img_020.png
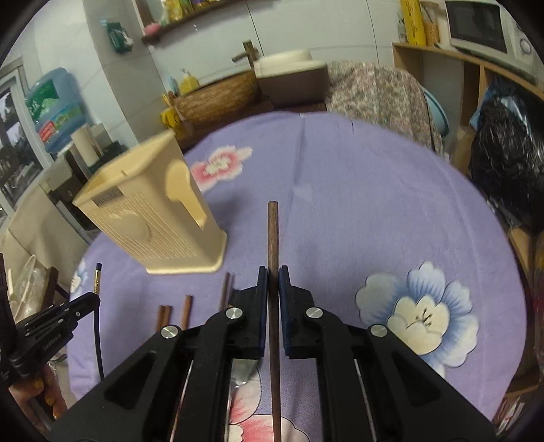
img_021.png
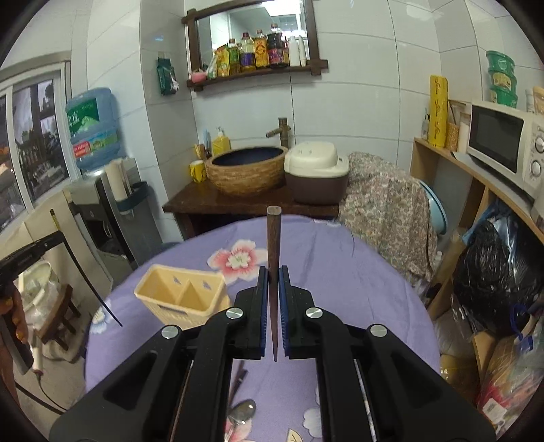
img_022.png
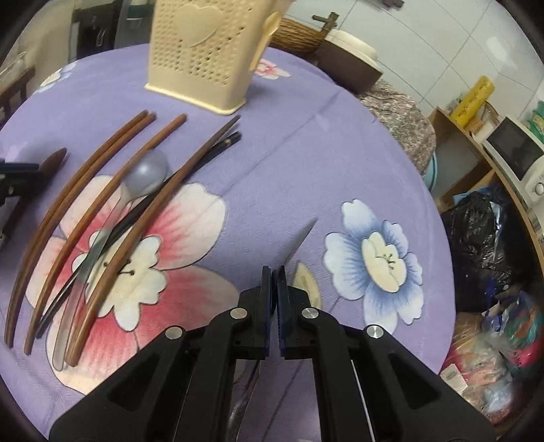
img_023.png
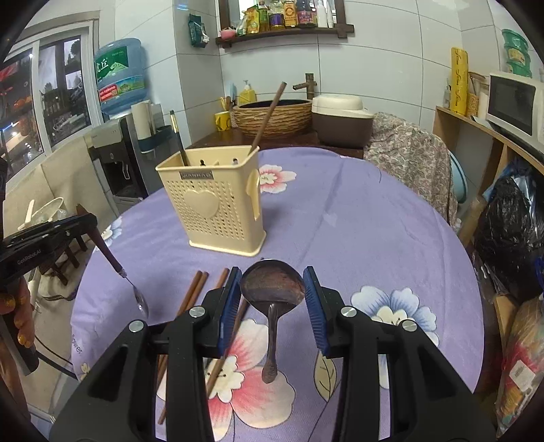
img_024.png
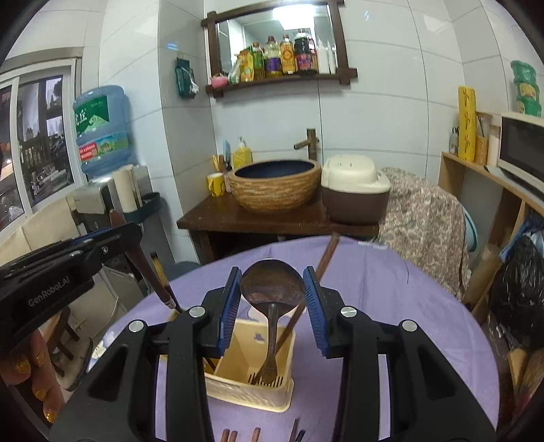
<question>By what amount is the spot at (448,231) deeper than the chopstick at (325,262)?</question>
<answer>38.2 cm</answer>
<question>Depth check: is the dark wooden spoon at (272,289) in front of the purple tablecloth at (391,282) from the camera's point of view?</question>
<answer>Yes</answer>
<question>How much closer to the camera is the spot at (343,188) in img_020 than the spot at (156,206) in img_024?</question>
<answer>50.6 cm</answer>
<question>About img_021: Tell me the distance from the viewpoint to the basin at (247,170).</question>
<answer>77.6 cm</answer>
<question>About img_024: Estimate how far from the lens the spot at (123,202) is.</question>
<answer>65.0 cm</answer>
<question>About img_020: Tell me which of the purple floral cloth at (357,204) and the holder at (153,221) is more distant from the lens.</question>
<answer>The purple floral cloth</answer>
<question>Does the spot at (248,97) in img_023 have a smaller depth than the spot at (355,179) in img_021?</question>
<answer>No</answer>
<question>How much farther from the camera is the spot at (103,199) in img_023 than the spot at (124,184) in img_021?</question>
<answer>18.4 cm</answer>
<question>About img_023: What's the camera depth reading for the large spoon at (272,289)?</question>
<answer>11.6 cm</answer>
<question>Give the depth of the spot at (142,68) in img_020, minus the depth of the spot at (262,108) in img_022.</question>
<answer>46.7 cm</answer>
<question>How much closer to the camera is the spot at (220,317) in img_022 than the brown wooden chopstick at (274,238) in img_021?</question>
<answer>3.6 cm</answer>
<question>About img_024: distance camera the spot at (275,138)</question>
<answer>103.5 cm</answer>
